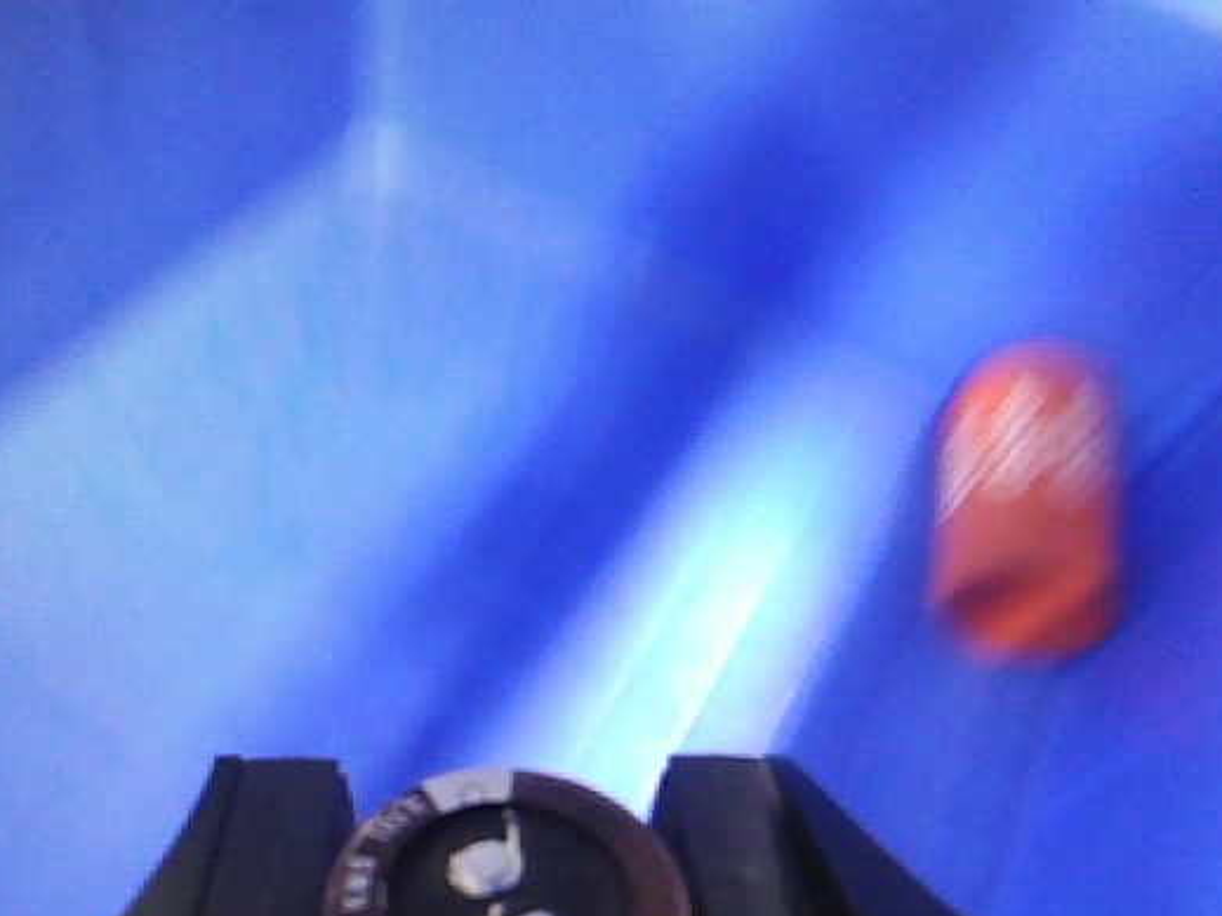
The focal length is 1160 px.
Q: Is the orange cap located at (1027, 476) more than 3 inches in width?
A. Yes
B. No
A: B
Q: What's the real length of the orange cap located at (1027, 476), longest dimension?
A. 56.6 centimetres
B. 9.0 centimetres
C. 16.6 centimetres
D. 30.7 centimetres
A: B
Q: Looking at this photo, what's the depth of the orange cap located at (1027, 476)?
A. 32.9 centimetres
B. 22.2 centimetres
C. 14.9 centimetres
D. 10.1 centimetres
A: A
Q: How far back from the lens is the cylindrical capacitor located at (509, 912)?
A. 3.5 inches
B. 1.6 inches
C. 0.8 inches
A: A
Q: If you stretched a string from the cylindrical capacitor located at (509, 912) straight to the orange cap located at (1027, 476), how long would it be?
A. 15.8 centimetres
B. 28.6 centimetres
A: B
